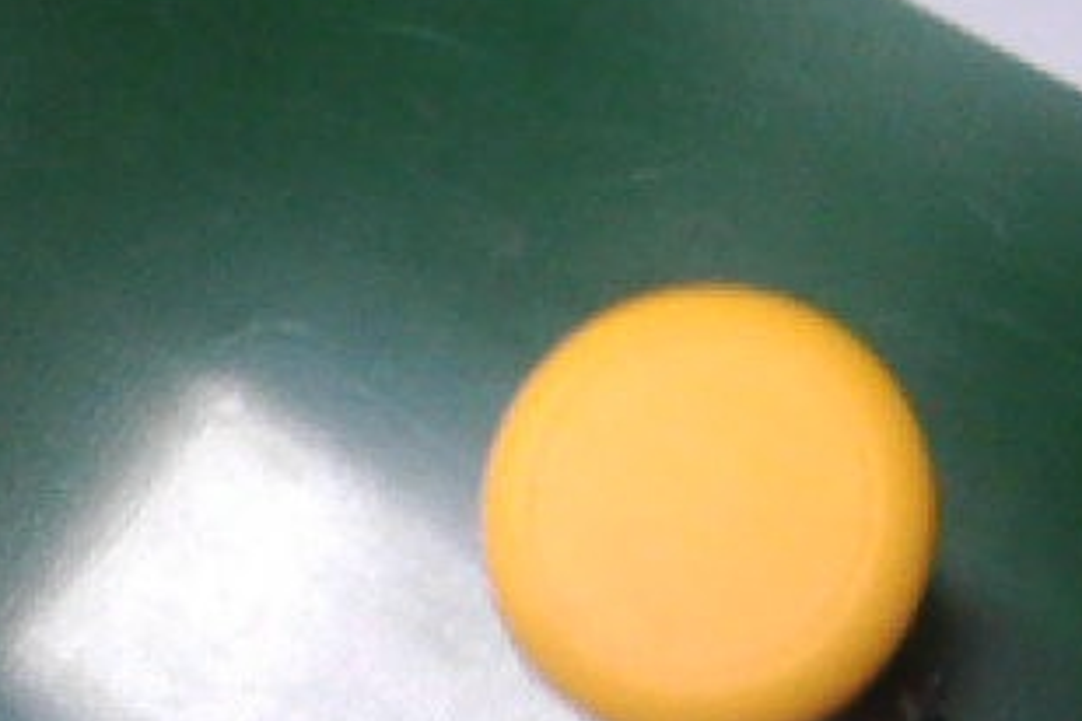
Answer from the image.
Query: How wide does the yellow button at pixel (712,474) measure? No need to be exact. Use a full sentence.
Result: From the image, the width of the yellow button at pixel (712,474) is estimated at 39 mm.
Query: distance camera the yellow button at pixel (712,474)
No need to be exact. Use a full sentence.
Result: The camera sees the yellow button at pixel (712,474) at a depth of 145 mm.
